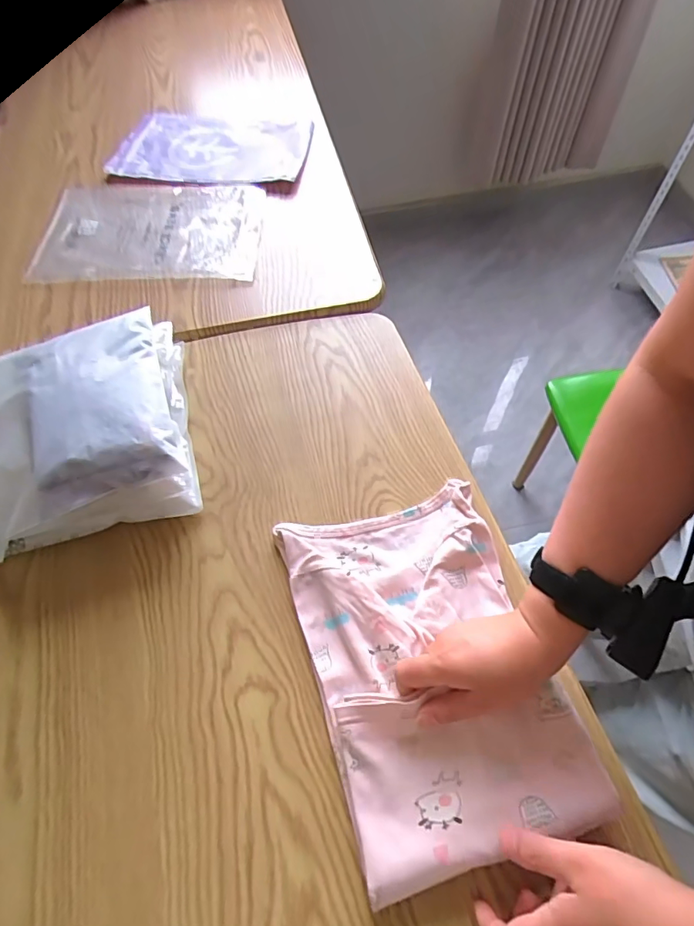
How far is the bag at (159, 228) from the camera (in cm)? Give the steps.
Edge pixels: (43, 235), (261, 234)
Physical size: about 32.0 cm
Size in pixels = sqrt((261 - 43)^2 + (235 - 234)^2) = 218 px
Focal length: about 490 px
Distance from the camera = focal length * physical size / size in pixels = 490 * 32.0 / 218 = 71.9 cm
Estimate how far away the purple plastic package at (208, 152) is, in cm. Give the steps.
Edge pixels: (119, 144), (307, 155)
Physical size: about 31.8 cm
Size in pixels = sqrt((307 - 119)^2 + (155 - 144)^2) = 188 px
Distance from the camera = focal length * physical size / size in pixels = 490 * 31.8 / 188 = 82.9 cm
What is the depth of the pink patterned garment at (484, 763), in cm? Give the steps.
Edge pixels: (401, 510), (496, 864)
Physical size: about 31.1 cm
Size in pixels = sqrt((496 - 401)^2 + (864 - 510)^2) = 367 px
Distance from the camera = focal length * physical size / size in pixels = 490 * 31.1 / 367 = 41.5 cm
